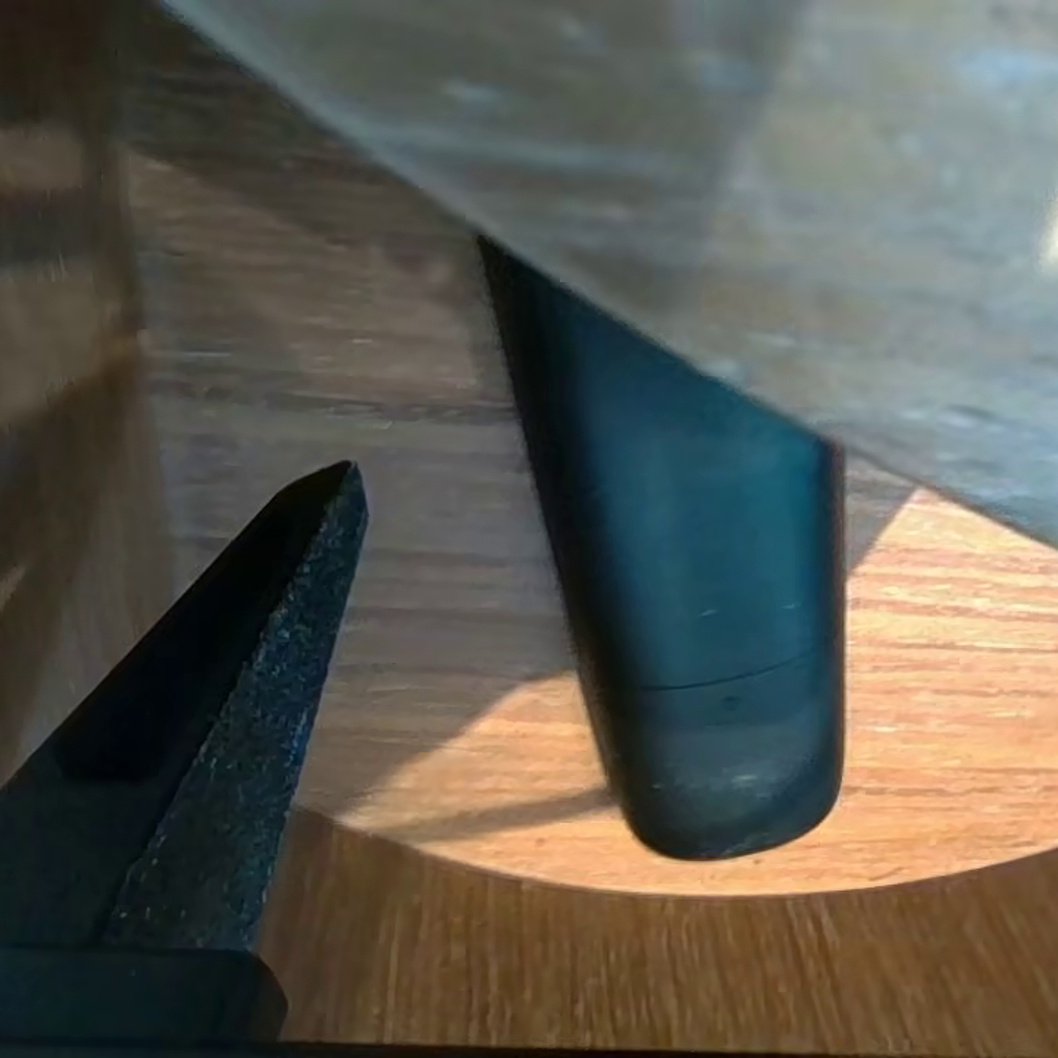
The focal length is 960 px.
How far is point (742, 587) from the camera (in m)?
0.14
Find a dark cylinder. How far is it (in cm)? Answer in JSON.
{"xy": [698, 663], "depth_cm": 15.4}
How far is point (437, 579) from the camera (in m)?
0.17
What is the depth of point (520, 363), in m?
0.13
